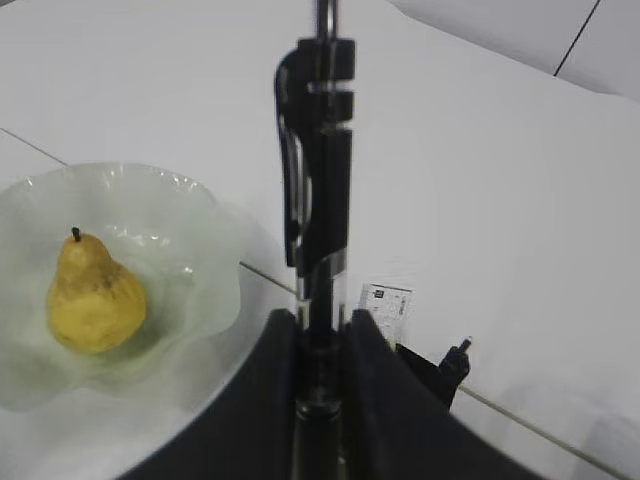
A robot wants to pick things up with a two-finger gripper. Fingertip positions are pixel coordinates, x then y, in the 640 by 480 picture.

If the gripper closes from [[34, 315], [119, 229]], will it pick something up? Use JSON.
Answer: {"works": true}

